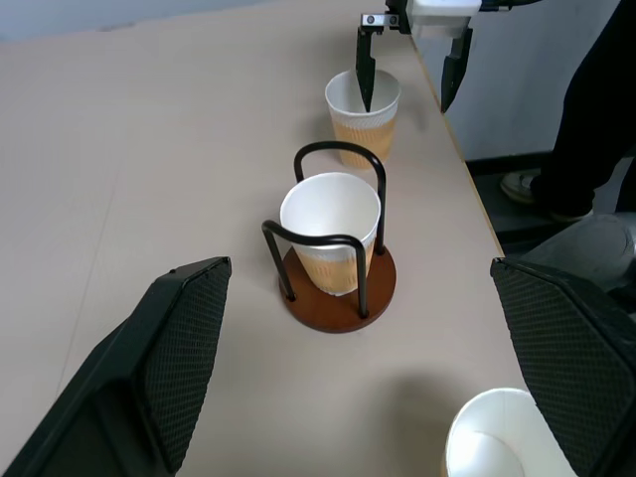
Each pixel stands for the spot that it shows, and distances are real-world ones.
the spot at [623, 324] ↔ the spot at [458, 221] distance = 12.3 in
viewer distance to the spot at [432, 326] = 12.3 in
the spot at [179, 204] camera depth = 16.1 in
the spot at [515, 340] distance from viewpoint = 3.7 in
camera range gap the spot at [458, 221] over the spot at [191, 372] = 11.4 in
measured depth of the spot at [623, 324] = 2.6 in
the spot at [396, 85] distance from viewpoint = 14.7 in
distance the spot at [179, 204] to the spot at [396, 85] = 9.8 in
